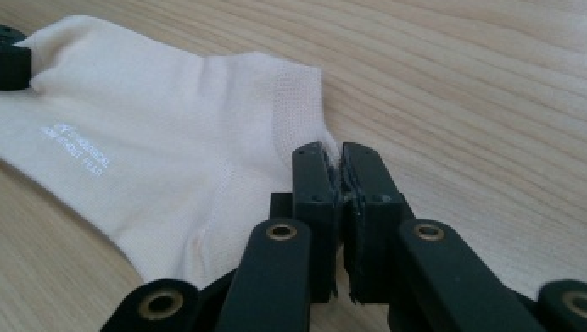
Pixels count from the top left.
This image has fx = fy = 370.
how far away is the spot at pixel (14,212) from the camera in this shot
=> 15.2 cm.
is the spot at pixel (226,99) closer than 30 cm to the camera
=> Yes.
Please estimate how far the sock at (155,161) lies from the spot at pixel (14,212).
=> 7.4 cm.
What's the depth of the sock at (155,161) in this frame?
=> 12.6 cm.
